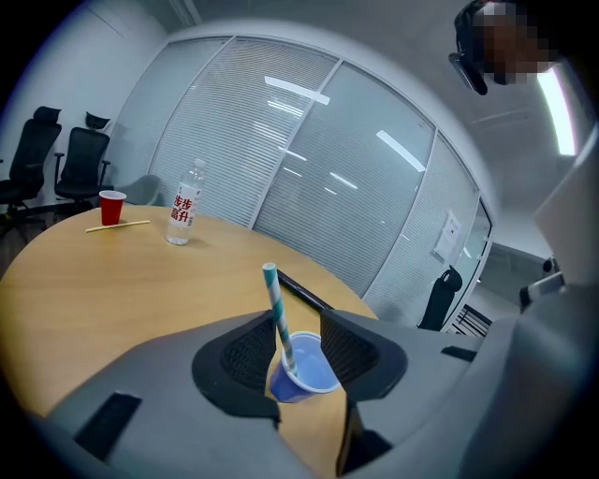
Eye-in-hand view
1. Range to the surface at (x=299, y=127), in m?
~0.815 m.
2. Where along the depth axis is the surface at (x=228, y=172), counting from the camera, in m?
~0.863 m.
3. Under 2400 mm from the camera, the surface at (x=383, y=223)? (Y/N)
Y.
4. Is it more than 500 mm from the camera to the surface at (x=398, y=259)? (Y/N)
Y.
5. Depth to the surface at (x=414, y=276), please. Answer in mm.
~1145 mm.
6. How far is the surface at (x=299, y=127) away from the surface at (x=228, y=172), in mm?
~575 mm.
